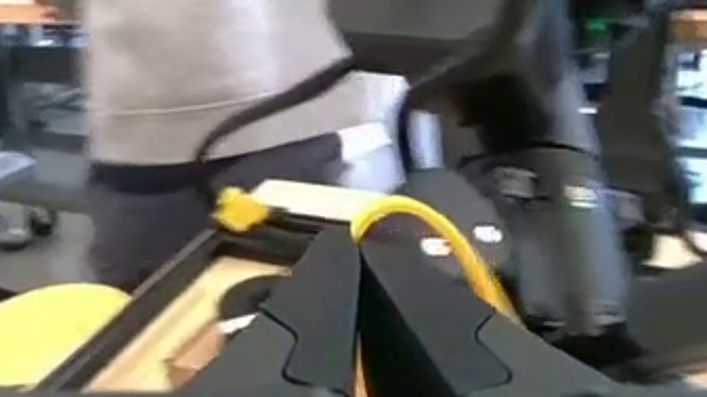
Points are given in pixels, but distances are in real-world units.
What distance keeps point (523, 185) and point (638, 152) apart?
0.316m

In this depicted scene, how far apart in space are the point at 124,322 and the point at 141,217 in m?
0.249

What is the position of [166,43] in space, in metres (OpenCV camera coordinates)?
(-0.201, -0.167, 0.706)

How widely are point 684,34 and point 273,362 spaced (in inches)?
78.72

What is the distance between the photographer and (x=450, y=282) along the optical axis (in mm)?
85

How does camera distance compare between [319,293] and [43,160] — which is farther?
[43,160]

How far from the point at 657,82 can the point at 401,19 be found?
1.195ft

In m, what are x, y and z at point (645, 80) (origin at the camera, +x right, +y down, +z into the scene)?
(0.205, -0.084, 0.493)

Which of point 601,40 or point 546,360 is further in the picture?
point 601,40

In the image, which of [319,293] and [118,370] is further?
[118,370]

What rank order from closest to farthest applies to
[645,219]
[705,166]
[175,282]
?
[645,219] < [175,282] < [705,166]

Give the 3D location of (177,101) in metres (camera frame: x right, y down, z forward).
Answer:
(-0.197, -0.107, 0.738)

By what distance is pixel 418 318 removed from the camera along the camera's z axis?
7.5cm

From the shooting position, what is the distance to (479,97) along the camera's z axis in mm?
215

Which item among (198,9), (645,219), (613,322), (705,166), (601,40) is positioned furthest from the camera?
(705,166)

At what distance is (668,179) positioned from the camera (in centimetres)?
50.0

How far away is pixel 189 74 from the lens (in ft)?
2.381

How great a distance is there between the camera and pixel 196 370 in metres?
0.458

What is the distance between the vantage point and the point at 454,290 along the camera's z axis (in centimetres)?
8.2

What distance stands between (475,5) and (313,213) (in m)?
0.572

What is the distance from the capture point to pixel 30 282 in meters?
2.190

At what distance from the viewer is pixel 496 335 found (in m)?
0.071

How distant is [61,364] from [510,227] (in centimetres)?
41.6
